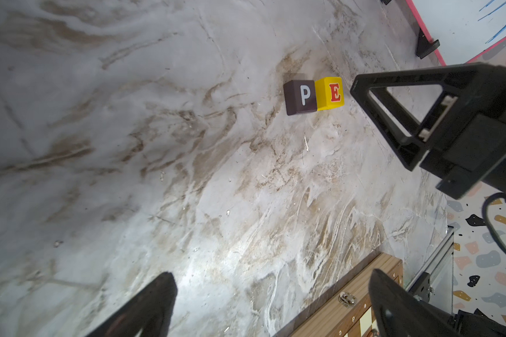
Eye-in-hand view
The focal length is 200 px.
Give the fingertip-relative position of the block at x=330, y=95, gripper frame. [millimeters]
Right 62mm, up 61mm, forward 155mm.
